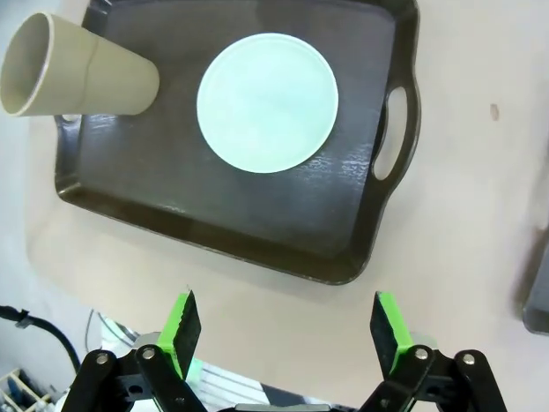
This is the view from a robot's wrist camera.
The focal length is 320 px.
How far away does the mint bowl located at 267,103 sit from the point where this was shot?
Answer:
Approx. 25.0 cm.
How distant is pixel 75,306 from the mint bowl located at 267,103?
Answer:
Approx. 185.9 cm.
Which object, pixel 158,230 or pixel 59,74, has more distance to the camera?
Answer:
Pixel 158,230.
Depth estimate for pixel 342,204, please.
Answer:
Approx. 29.3 cm.
camera to pixel 370,42 distance pls
Answer:
Approx. 26.5 cm.
